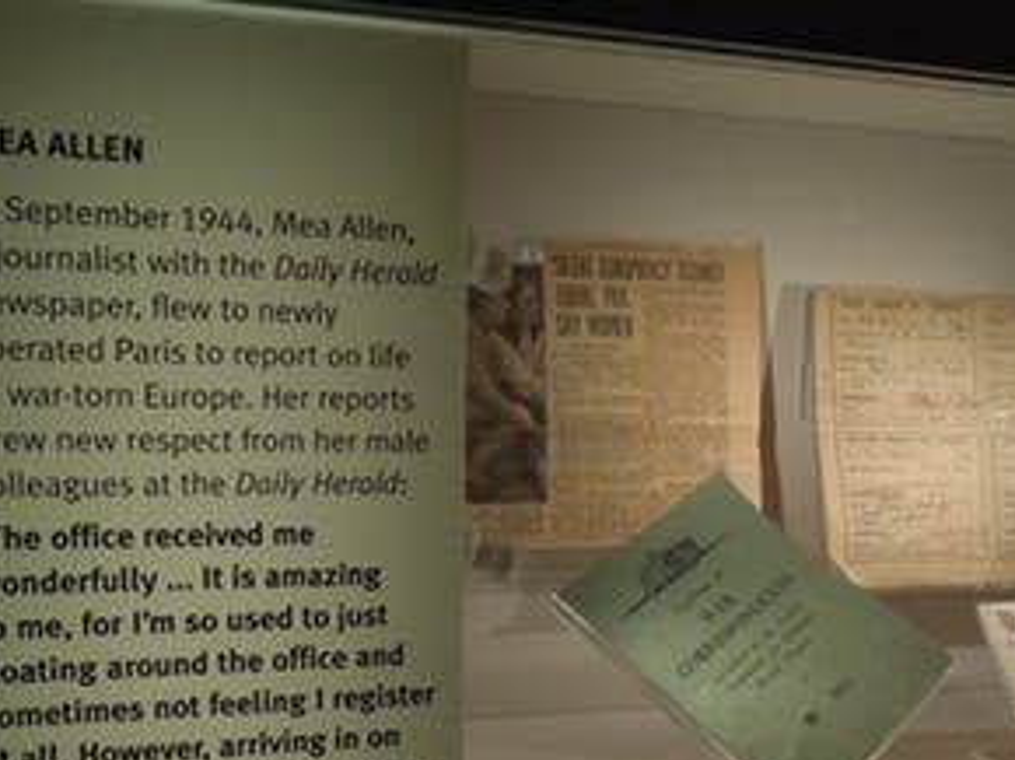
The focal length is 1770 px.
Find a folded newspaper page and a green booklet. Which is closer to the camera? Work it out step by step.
Folded newspaper page: at (607, 387), depth ≈ 105.2 cm
Green booklet: at (757, 646), depth ≈ 93.2 cm
Depths: 93.2 < 105.2
Closer: green booklet
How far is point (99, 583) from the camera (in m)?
0.74
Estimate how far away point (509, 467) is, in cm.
103.6
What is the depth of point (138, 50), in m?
0.73
